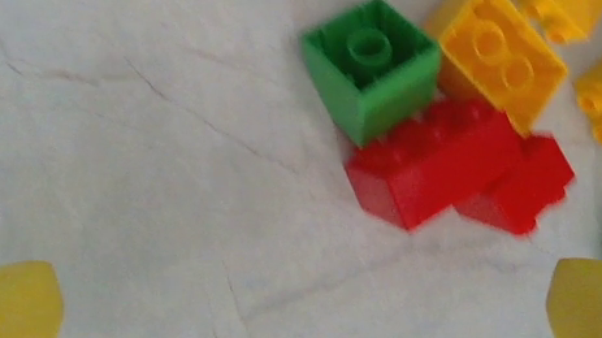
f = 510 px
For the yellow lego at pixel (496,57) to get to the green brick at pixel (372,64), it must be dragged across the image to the left.
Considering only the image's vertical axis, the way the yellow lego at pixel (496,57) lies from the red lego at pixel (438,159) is up.
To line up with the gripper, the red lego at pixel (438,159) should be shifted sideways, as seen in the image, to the left.
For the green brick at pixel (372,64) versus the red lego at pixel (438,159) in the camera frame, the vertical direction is up.
